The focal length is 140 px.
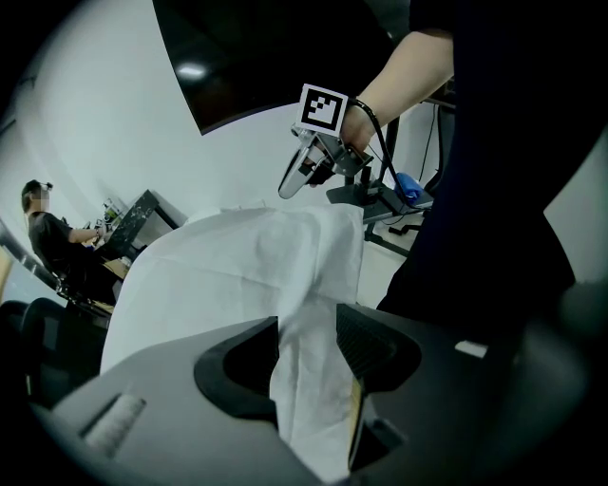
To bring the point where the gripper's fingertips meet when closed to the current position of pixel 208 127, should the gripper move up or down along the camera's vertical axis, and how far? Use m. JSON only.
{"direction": "up", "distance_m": 0.346}

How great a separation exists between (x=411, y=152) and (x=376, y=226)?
673 millimetres

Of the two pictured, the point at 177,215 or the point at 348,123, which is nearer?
the point at 348,123

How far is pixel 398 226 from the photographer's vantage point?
117.1 cm

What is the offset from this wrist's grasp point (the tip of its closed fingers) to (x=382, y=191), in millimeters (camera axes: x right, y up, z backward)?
(331, 262, -466)

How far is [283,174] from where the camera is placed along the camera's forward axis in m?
0.870

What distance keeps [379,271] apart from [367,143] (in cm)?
96.3

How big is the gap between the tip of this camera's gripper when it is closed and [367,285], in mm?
960

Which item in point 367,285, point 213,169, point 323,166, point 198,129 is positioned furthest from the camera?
point 367,285

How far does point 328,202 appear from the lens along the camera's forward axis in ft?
3.515

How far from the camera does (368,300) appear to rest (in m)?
0.868

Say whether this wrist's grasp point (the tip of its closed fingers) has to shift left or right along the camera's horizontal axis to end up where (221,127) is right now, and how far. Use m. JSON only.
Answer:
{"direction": "left", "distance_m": 0.461}

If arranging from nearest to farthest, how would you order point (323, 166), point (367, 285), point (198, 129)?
1. point (323, 166)
2. point (198, 129)
3. point (367, 285)

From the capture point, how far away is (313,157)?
21.5 cm

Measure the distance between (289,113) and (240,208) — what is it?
2.333ft

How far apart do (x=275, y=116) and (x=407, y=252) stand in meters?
1.211

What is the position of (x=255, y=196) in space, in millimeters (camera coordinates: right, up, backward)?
(-354, 298, -954)

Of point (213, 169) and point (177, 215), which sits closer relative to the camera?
point (213, 169)

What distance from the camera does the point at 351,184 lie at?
64.0 centimetres

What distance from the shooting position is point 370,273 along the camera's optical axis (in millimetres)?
973

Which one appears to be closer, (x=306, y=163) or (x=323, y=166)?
(x=306, y=163)

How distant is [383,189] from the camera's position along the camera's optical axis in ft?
1.906

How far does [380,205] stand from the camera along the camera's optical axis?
0.534 m

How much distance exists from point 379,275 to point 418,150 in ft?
3.264

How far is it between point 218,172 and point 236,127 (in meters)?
0.300

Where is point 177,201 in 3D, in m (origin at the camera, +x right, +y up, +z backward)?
(-0.975, 0.279, -0.859)

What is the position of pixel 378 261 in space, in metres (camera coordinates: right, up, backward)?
(0.556, -0.177, -1.023)
